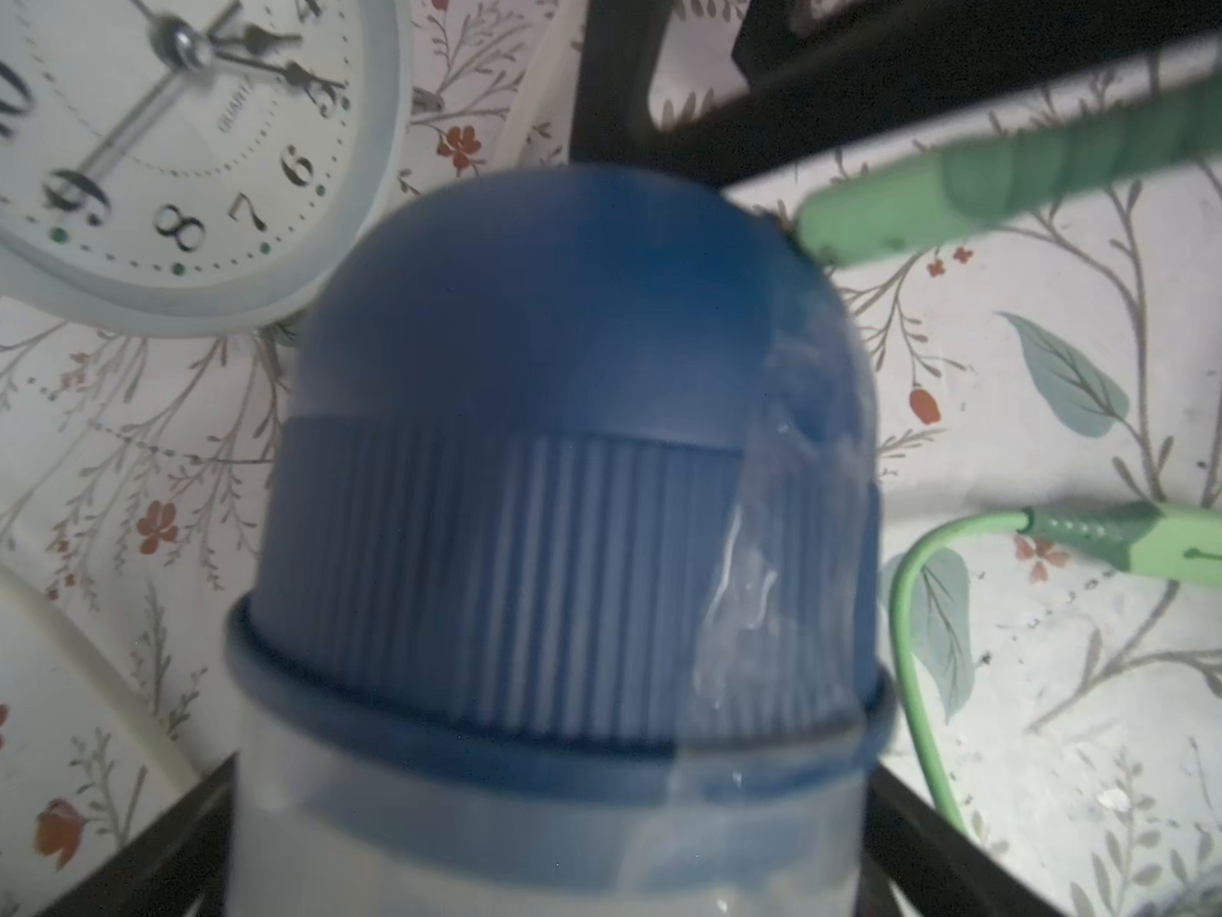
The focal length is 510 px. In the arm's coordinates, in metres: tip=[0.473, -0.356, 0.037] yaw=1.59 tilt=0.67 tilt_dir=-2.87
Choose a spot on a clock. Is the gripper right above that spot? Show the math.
Clock: at (134, 163)
Going straight down, the gripper lands at: (584, 705)
Error right in the image ~ -0.068 m
Error up in the image ~ 0.094 m
Image right, in the arm's axes = (cos(yaw), sin(yaw)) = (cos(1.59), sin(1.59)) = (-0.019, 1.000)
Image up, in the arm's axes = (-sin(yaw), cos(yaw)) = (-1.000, -0.019)
Move = error right * image right + error up * image up = -0.068 * (-0.019, 1.000) + 0.094 * (-1.000, -0.019) = (-0.093, -0.070) m
New position = tip + move = (0.473, -0.356) + (-0.093, -0.070) = (0.380, -0.426) m
Length of the move = sqrt((-0.093)**2 + (-0.070)**2) = 0.116 m
Lined up (within 0.02 m)? 0.116 >= 0.02, so no
